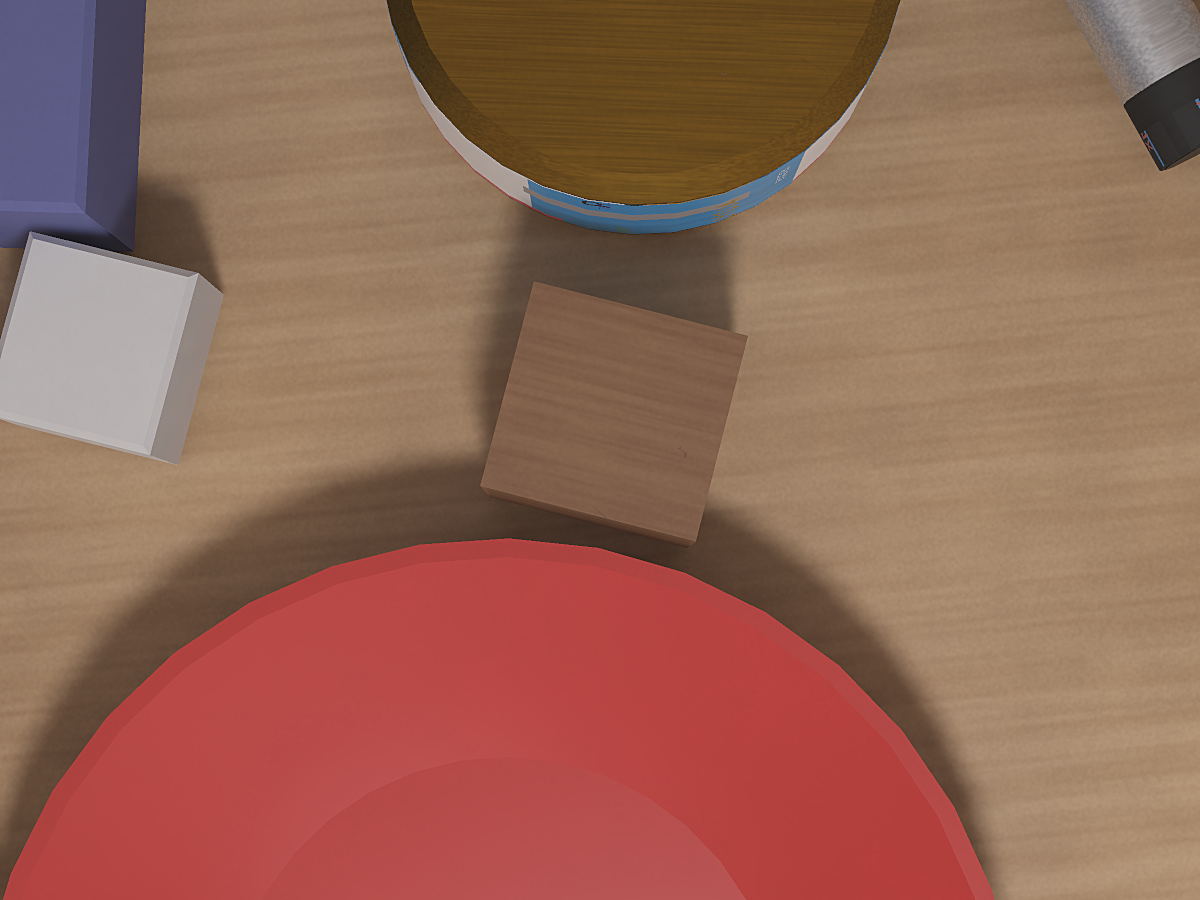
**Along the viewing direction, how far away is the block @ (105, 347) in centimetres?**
34.3

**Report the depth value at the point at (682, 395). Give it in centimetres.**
33.6

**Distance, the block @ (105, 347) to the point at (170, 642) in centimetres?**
5.5

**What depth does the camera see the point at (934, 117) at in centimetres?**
37.2

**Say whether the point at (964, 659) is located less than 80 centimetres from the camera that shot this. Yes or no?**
Yes.

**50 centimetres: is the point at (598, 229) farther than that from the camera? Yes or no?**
No.

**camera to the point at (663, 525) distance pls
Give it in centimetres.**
33.5

